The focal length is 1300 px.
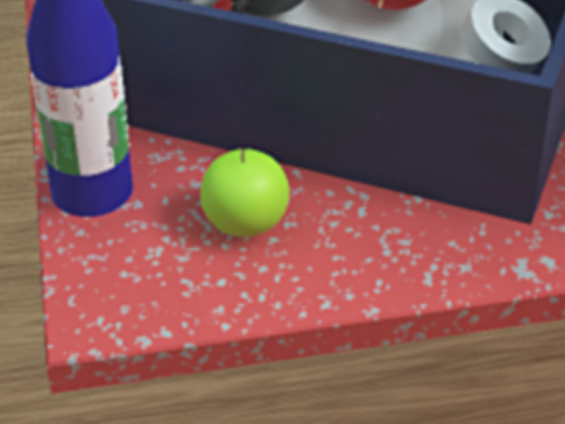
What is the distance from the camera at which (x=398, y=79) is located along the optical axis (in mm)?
872

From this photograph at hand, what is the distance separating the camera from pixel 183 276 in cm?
87.9

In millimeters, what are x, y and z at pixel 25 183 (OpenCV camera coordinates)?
(-413, -47, 2086)

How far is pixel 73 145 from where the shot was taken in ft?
2.877

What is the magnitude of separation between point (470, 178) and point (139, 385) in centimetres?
96.7

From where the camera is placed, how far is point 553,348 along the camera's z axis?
1823mm

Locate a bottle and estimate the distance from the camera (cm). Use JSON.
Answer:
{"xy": [75, 71], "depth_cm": 83.5}

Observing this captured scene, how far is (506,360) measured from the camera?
1807mm

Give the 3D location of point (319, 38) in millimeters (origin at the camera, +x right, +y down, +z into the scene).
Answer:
(25, -118, 875)

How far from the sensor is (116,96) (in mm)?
871

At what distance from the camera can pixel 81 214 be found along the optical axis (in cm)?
92.0

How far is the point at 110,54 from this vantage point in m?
0.846
